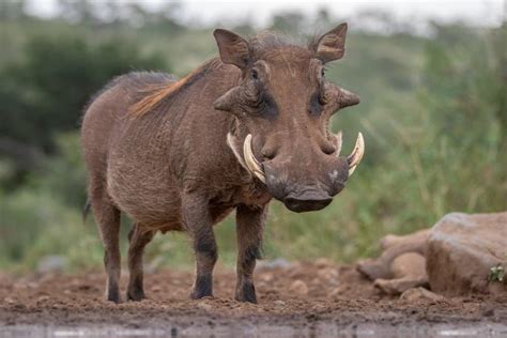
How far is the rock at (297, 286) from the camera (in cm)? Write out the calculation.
Edges: (289, 288), (308, 288)
Actual size ~ 13.0 cm
Size in pixels = 308 - 289 = 19 px
Focal length ~ 2480 px
Distance = focal length * actual size / size in pixels = 2480 * 13.0 / 19 = 1696.8 cm
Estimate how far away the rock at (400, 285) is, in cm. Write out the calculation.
Edges: (374, 286), (428, 283)
Actual size ~ 33.7 cm
Size in pixels = sqrt((428 - 374)**2 + (286 - 283)**2) = 54 px
Distance = focal length * actual size / size in pixels = 2480 * 33.7 / 54 = 1547.7 cm
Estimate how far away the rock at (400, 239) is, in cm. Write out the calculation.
Edges: (379, 243), (430, 228)
Actual size ~ 37.4 cm
Size in pixels = sqrt((430 - 379)**2 + (243 - 228)**2) = 53 px
Distance = focal length * actual size / size in pixels = 2480 * 37.4 / 53 = 1750.0 cm
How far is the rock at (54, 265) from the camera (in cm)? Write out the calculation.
Edges: (37, 266), (68, 261)
Actual size ~ 33.3 cm
Size in pixels = sqrt((68 - 37)**2 + (266 - 261)**2) = 31 px
Distance = focal length * actual size / size in pixels = 2480 * 33.3 / 31 = 2664.0 cm
